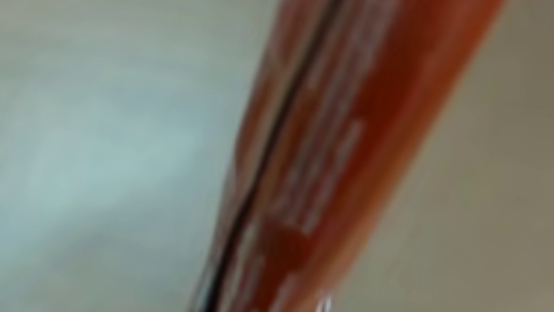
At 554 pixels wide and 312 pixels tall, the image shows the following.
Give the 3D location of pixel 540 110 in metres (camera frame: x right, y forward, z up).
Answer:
(0.167, 0.440, 0.028)

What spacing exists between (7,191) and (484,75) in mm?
293

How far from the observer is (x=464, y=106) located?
1.393 ft

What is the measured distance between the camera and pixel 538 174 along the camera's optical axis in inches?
17.11

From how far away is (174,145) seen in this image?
1.210 ft

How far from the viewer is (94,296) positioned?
0.35 m

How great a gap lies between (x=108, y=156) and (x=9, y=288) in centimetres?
8.6

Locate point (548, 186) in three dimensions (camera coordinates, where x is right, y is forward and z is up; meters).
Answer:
(0.171, 0.436, -0.020)

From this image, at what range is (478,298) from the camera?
16.22 inches

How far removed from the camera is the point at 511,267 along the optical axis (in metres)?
0.42

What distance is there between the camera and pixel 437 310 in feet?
1.32

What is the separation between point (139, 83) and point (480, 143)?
21.1 centimetres

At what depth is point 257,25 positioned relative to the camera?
39.1cm

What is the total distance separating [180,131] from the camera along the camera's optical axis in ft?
1.22

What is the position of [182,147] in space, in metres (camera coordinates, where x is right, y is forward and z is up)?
(-0.053, 0.370, 0.004)

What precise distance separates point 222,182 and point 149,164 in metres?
0.04

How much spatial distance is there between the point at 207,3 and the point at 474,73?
0.564 feet

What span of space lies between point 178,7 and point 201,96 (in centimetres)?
5.2
